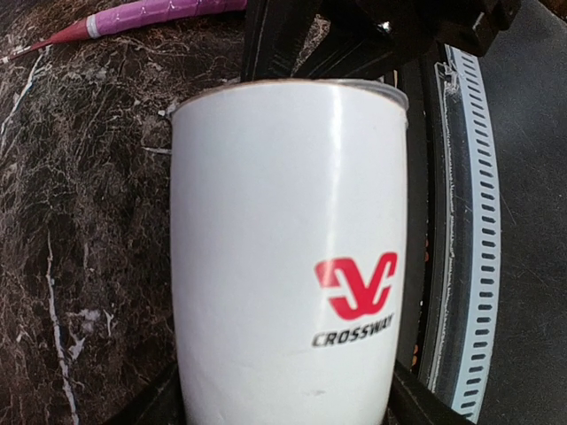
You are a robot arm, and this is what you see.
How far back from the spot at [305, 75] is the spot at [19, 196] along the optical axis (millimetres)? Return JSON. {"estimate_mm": 65}
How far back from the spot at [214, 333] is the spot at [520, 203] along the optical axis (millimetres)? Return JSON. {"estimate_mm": 179}
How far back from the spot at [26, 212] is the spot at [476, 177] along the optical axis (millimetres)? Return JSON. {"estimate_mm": 51}
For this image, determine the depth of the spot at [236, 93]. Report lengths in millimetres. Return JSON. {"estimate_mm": 53}
